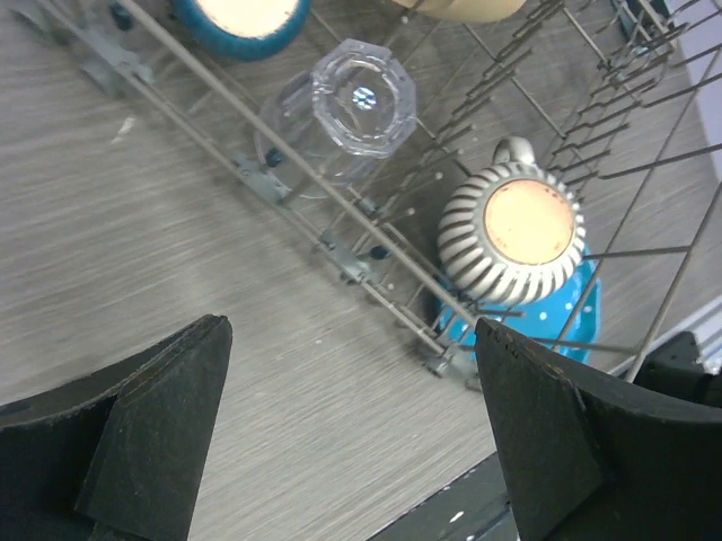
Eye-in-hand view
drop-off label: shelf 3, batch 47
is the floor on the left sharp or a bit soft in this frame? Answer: A bit soft
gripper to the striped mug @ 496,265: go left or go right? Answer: Right
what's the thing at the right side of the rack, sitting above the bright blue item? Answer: It's an upside-down mug with grey and white stripes.
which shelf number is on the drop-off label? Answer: The label says shelf 3.
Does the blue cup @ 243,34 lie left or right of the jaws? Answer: Left
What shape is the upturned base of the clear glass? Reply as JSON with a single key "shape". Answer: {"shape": "octagon"}
